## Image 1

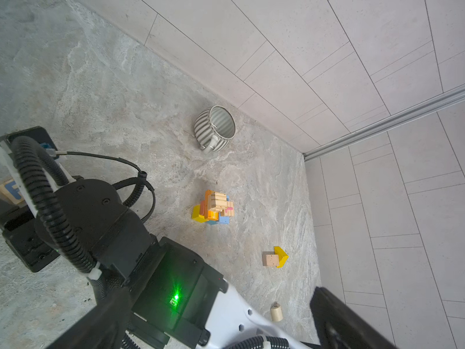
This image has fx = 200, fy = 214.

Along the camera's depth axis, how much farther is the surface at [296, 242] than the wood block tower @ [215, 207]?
317 mm

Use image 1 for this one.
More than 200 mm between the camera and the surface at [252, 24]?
yes

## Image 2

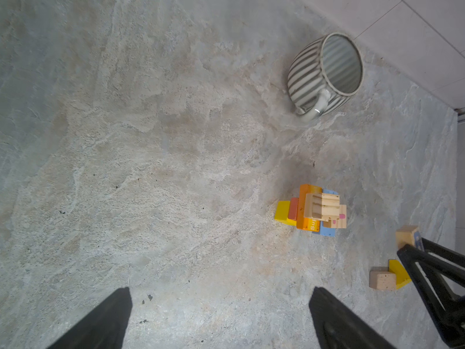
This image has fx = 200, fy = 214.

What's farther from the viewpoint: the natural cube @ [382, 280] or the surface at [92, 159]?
the natural cube @ [382, 280]

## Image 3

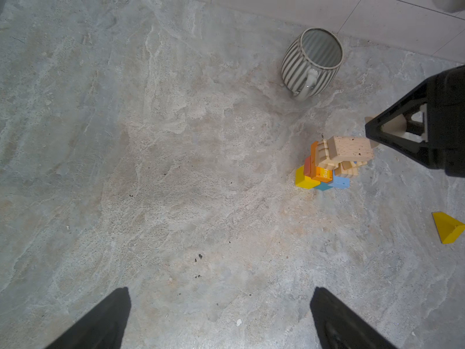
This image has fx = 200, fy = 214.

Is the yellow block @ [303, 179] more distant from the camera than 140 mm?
yes

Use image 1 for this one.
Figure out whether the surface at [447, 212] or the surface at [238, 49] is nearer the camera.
the surface at [238, 49]

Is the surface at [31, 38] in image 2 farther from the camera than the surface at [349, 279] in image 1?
no

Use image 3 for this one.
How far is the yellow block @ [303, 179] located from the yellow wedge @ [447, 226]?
311 mm

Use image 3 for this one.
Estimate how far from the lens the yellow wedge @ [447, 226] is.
398 mm

